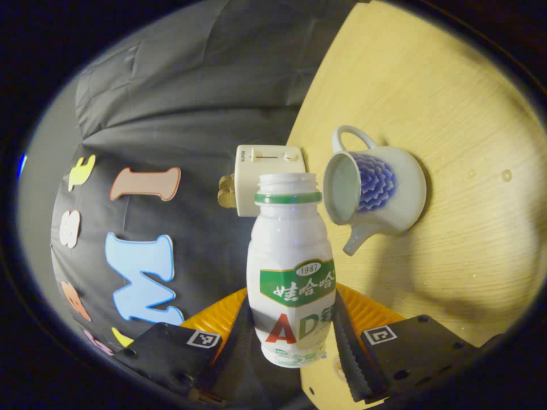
Tell me how far it is between pixel (388, 128) and pixel (167, 109). (Unit: cm) No need to be exact. Reply in plain English.
Between pixel (388, 128) and pixel (167, 109), the distance is 86 cm.
Tell me how far it is between pixel (278, 282) and pixel (403, 258). (Unit: cm) No need to be exact. Reply in plain English.
Between pixel (278, 282) and pixel (403, 258), the distance is 13 cm.
Tell me how far it is between pixel (315, 262) and pixel (298, 181). (Unit: cm) No need to be exact. Reply in plain English.
Between pixel (315, 262) and pixel (298, 181), the distance is 5 cm.
Say the depth of pixel (315, 262). (Unit: cm) No need to be exact. Reply in plain English.
Measured from the camera, pixel (315, 262) is 9 cm away.
Is it the case that pixel (209, 172) is closer to the camera than pixel (403, 258)? True or false?
false
depth of pixel (278, 282)
(Unit: cm) No need to be exact. Reply in plain English.
Pixel (278, 282) sits 9 cm from the camera.
